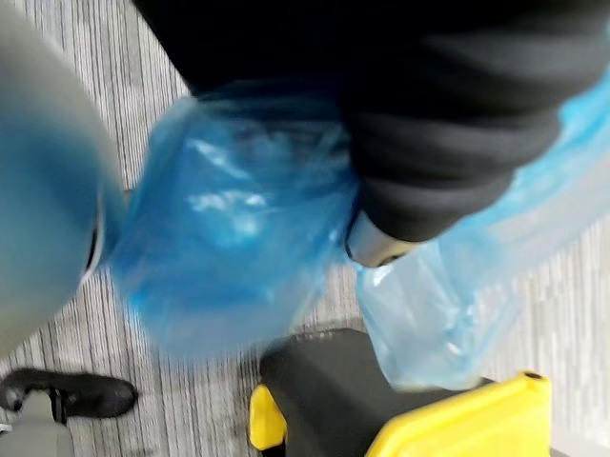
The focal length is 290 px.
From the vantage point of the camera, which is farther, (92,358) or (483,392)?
(92,358)

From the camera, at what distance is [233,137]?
0.270 ft

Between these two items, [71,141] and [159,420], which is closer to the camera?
[71,141]

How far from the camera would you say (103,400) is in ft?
1.535

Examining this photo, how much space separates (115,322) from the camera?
0.492m

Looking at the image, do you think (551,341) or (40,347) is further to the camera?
(551,341)

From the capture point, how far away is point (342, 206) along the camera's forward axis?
0.093 m

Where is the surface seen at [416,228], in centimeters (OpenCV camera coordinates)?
(2.7, -0.2, 7.7)

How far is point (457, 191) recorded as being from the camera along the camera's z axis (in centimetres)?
6.4

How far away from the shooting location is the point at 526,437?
0.311 meters

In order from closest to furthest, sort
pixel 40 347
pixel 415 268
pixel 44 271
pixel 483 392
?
pixel 44 271 < pixel 415 268 < pixel 483 392 < pixel 40 347

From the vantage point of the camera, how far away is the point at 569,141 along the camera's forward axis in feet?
0.621

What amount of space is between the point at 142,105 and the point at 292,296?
0.555 metres

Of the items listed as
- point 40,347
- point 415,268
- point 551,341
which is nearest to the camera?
point 415,268

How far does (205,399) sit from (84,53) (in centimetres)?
63.9

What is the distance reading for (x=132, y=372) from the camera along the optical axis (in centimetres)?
50.2

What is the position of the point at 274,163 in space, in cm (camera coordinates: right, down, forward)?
(-1.2, -2.2, 8.6)

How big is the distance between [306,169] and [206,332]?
7.8 cm

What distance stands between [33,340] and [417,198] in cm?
61.4

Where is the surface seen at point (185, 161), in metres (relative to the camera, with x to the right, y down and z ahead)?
(-0.039, -0.022, 0.087)

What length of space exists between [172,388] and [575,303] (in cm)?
113.6

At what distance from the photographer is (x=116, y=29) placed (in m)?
0.494

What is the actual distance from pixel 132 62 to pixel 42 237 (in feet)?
1.820
